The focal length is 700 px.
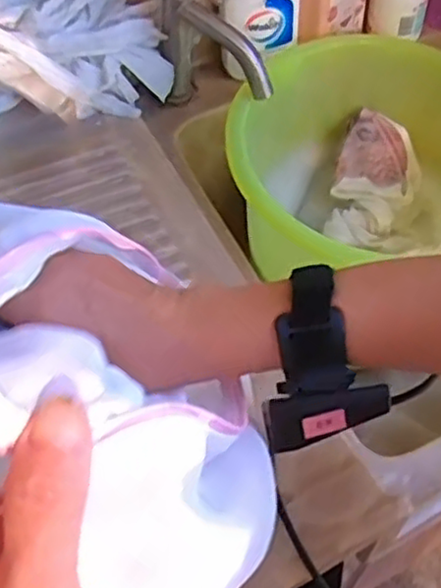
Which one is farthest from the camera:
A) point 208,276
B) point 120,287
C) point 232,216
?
point 232,216

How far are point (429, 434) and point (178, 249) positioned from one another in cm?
42.1

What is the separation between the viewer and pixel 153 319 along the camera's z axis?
1.236ft

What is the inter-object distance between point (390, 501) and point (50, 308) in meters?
0.26

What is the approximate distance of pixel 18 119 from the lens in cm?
72.9

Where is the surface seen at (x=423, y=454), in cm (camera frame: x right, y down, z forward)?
(17.6, 13.8, 59.2)

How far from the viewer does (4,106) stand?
681 mm

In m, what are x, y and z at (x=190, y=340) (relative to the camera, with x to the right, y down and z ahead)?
(-0.015, 0.024, 0.376)

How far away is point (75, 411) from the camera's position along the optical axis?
0.21 meters

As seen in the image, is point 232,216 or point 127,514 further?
point 232,216

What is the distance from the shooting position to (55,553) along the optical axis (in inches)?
7.59

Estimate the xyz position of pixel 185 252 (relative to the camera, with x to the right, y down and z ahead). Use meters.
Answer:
(-0.030, -0.038, 0.624)

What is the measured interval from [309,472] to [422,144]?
50.7 cm

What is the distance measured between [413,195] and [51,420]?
72.0cm

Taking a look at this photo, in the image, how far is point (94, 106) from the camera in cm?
72.9

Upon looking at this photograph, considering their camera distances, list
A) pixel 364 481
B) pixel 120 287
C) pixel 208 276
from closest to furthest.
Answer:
1. pixel 120 287
2. pixel 364 481
3. pixel 208 276

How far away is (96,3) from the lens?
2.271ft

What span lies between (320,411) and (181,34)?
492 mm

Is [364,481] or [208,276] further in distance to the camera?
[208,276]

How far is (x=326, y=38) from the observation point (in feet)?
2.66

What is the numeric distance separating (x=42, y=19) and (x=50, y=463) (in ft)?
1.77

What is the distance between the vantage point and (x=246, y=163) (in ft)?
2.21
